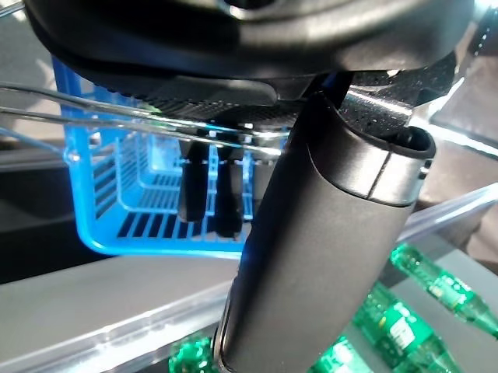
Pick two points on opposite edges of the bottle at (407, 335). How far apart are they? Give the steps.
Real span ≈ 8.7 cm
Edges: (382, 357), (424, 321)
Span in the image = √((424 − 382)² + (357 − 321)²) = 55 px
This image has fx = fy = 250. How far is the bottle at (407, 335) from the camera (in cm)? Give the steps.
Distance = focal length × real span / span in the image = 250 × 8.7 / 55 = 39.5 cm
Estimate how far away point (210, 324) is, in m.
0.34
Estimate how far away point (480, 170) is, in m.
1.00
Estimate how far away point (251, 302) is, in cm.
7.9
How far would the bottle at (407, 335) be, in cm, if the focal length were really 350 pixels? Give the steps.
Distance = focal length × real span / span in the image = 350 × 8.7 / 55 = 55.4 cm
